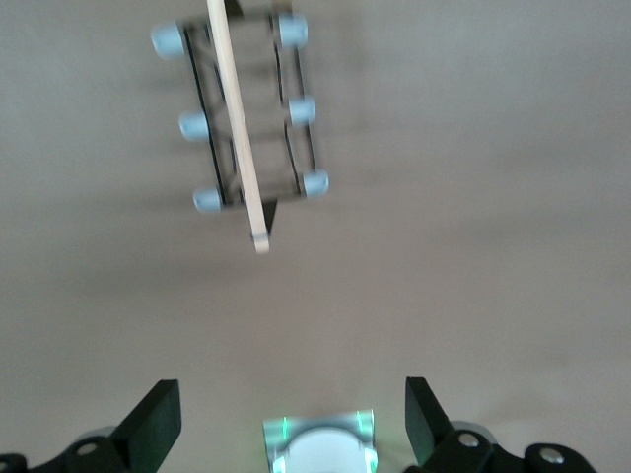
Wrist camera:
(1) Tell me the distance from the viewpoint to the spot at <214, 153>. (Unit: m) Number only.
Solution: 0.50
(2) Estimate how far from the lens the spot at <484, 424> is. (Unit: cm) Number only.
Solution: 69
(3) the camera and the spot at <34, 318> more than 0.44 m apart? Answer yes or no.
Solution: yes
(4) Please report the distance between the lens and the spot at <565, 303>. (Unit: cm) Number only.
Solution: 61
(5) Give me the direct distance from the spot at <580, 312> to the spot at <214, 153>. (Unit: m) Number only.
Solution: 0.62
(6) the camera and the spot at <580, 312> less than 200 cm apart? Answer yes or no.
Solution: yes
